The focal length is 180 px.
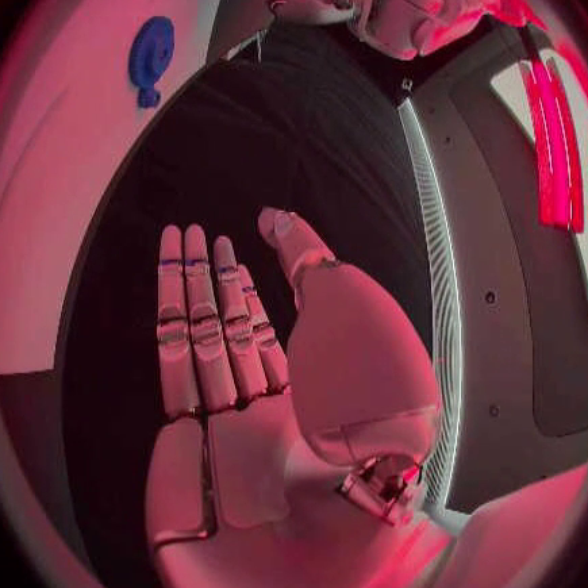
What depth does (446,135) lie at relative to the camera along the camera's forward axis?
4.490 ft

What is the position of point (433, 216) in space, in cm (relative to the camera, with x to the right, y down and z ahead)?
(142.6, -62.7, 149.2)

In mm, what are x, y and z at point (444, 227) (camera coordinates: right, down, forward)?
(1522, -531, 1441)

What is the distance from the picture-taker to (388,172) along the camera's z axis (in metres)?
1.261

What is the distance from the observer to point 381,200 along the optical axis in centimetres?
111.2

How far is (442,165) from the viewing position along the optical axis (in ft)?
4.792

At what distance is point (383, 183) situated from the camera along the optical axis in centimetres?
116.7

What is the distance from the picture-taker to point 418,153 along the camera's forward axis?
5.586 ft

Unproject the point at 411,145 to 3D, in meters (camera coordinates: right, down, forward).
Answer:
(1.514, -1.539, 1.773)

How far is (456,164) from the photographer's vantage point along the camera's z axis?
1.302 metres

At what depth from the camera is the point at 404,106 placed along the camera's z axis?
6.243 feet

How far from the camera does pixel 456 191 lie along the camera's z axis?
4.366 feet

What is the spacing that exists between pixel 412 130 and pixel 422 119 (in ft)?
0.703

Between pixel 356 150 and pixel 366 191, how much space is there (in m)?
0.256
